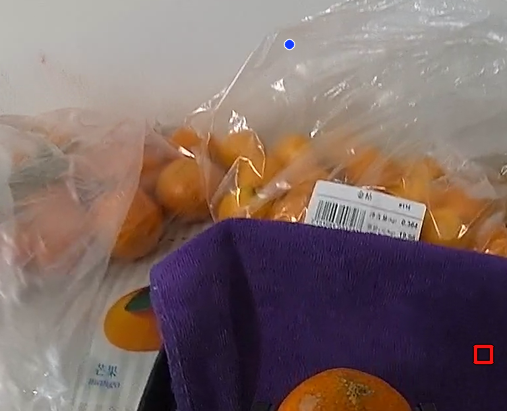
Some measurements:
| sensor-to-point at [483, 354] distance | 0.15 meters |
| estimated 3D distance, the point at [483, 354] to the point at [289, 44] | 0.18 meters |
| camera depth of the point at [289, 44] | 0.20 meters |
